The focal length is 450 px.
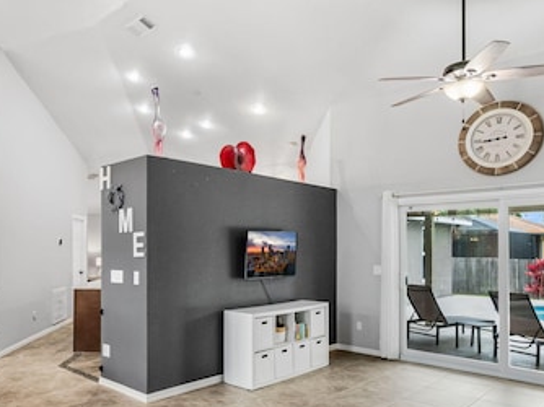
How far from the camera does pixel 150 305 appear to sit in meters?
4.06

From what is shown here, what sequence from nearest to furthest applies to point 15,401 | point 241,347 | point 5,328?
point 15,401, point 241,347, point 5,328

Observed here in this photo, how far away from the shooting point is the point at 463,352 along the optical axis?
5716 millimetres

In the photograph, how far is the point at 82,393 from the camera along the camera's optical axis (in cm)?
406

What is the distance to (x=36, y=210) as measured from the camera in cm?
653

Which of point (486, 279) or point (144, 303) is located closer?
point (144, 303)

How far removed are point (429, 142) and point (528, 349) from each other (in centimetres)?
258

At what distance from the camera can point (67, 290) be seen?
7916 millimetres

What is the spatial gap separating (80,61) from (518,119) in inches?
208

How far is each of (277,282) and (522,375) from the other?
2791mm

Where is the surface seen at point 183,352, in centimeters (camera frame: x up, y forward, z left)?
(-149, 431, 90)

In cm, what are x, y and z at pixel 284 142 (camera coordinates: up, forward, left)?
(97, 766, -14)

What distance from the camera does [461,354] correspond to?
570 cm

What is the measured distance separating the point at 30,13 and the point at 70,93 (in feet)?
7.80

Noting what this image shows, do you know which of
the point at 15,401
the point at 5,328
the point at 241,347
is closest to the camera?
the point at 15,401

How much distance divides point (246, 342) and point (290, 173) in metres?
4.79

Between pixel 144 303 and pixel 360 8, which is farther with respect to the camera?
pixel 360 8

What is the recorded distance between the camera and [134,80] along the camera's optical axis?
6.34m

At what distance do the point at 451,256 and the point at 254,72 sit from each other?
336 centimetres

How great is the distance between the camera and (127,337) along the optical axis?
4.17 m

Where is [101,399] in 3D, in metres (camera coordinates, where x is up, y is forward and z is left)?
(-1.84, 3.91, 1.60)

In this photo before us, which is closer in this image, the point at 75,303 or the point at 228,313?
the point at 228,313

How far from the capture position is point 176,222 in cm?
442
